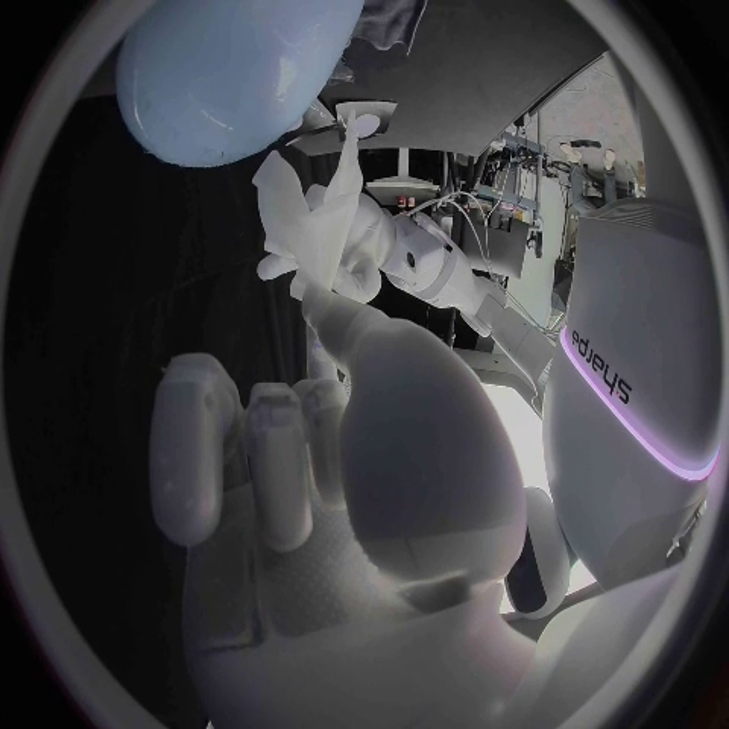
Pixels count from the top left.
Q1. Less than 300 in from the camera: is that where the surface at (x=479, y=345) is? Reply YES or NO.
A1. YES

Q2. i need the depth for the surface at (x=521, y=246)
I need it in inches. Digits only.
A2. 43.9

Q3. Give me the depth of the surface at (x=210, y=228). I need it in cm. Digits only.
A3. 55.9

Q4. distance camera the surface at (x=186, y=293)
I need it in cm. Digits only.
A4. 51.6

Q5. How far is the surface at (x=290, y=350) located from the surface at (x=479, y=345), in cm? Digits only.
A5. 305.0

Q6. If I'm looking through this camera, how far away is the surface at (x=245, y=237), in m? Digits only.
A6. 0.746

